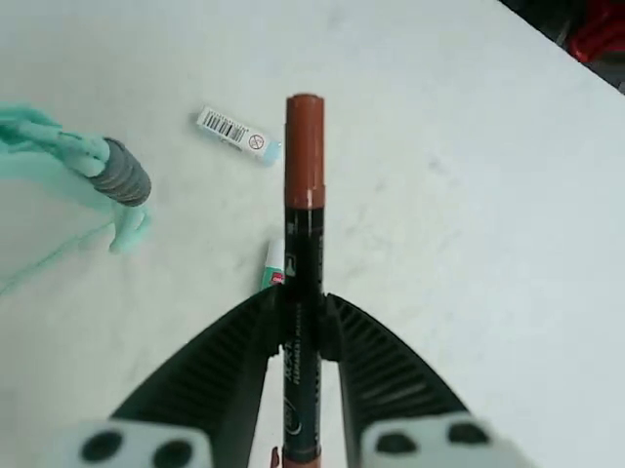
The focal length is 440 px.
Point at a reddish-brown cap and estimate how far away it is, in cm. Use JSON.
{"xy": [305, 189], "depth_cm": 11.9}
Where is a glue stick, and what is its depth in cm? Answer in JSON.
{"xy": [274, 263], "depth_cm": 30.6}
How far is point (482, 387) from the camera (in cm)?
32.7
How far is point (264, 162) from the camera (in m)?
0.311
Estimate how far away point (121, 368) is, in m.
0.283
